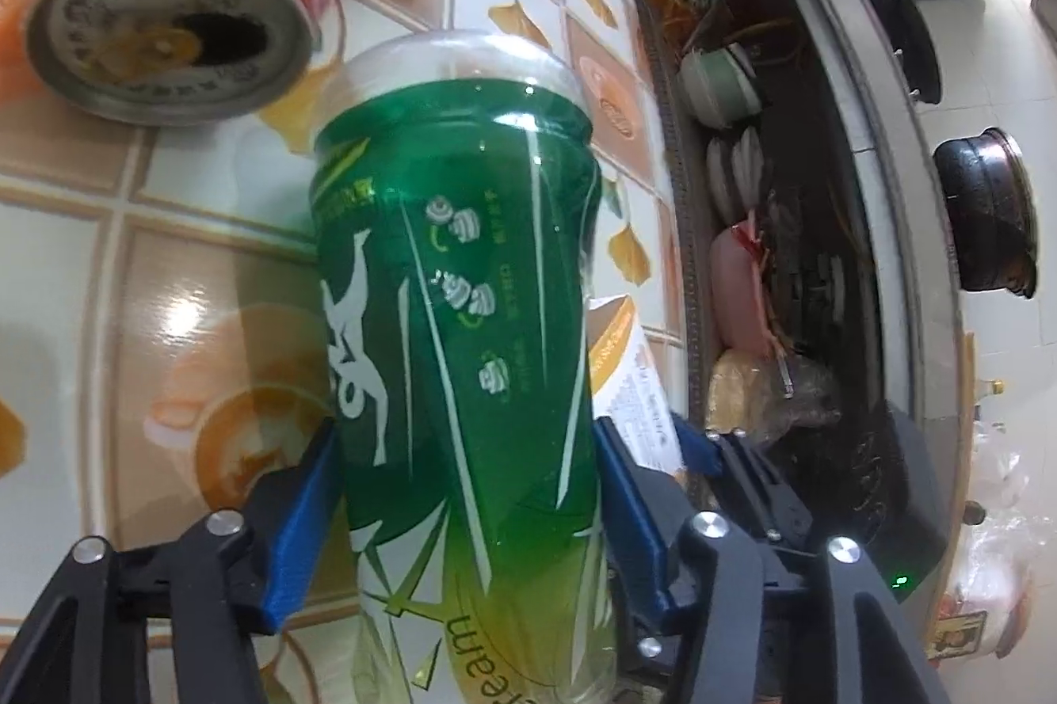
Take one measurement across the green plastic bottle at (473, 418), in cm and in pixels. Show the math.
Actual span ~ 5.2 cm
Opposite edges: (338, 423), (590, 415)
Apparent span = sqrt((590 - 338)**2 + (423 - 415)**2) = 252 px
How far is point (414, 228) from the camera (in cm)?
8.7
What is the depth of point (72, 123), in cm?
7.9
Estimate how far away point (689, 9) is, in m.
0.782
